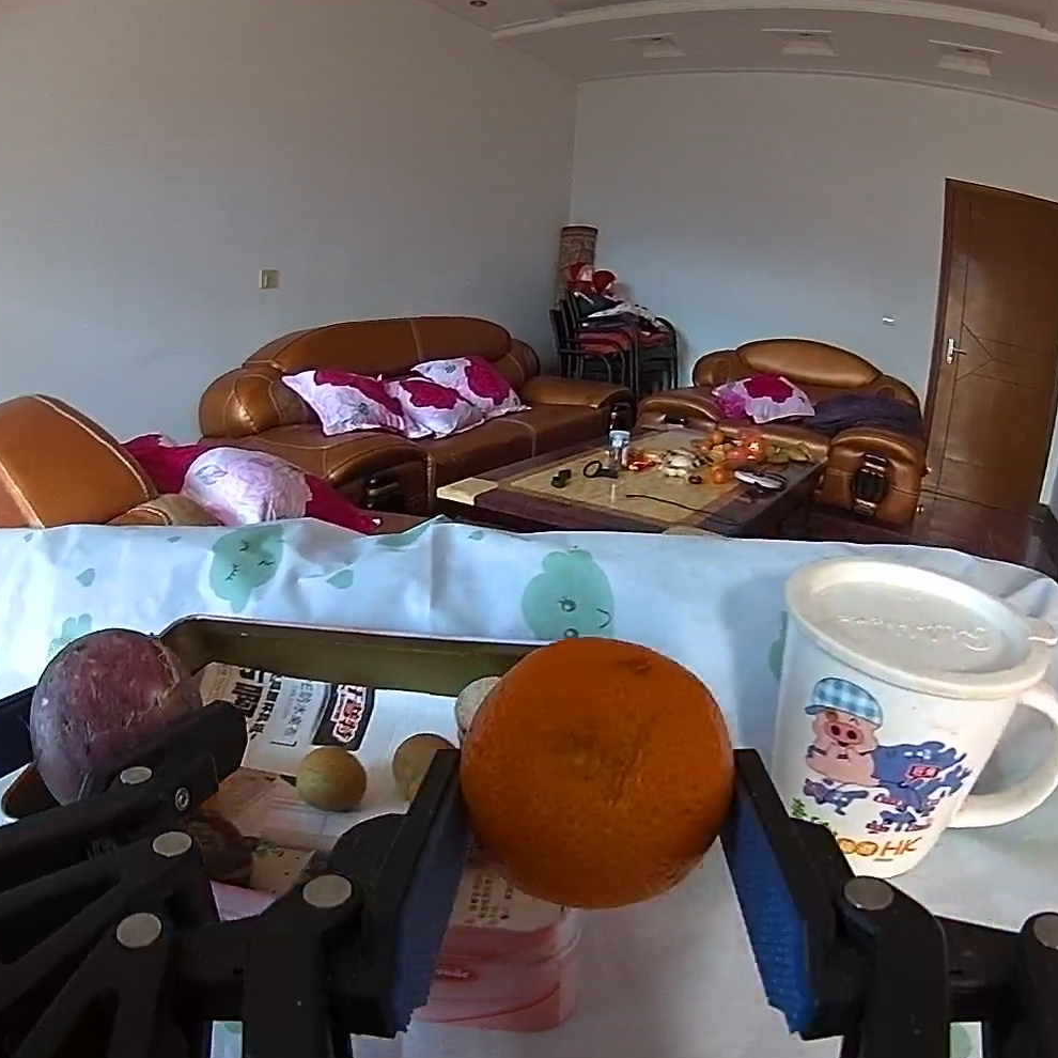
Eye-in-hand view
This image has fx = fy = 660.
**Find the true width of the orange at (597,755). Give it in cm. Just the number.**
4.3

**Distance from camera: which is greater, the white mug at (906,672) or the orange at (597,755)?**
white mug

